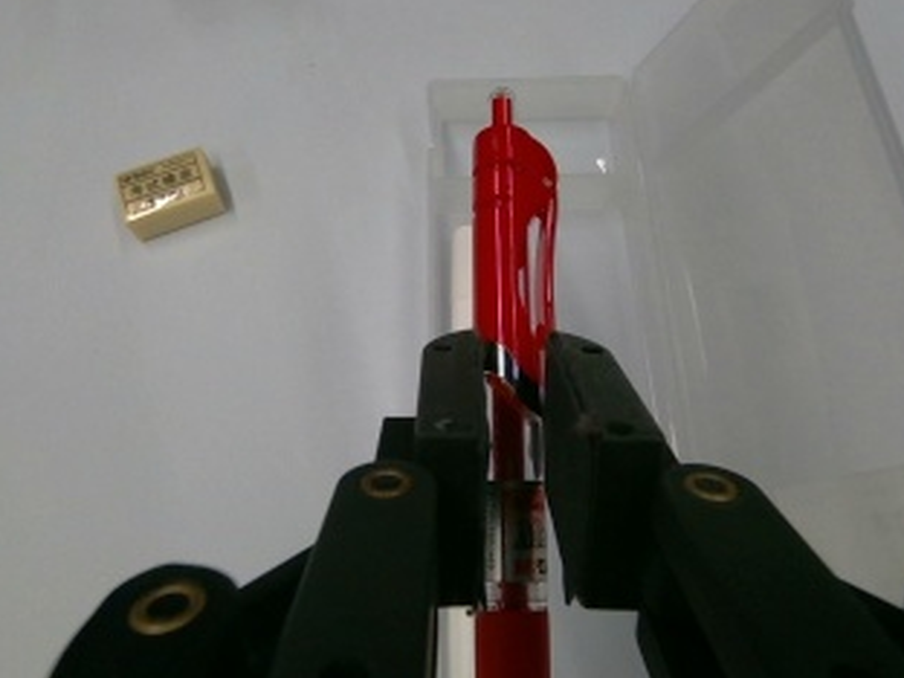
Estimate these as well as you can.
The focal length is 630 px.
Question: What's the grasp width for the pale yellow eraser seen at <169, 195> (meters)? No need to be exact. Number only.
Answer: 0.03

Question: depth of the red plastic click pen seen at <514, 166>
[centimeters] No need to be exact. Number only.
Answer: 10

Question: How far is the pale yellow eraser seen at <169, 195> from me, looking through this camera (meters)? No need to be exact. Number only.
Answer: 0.21

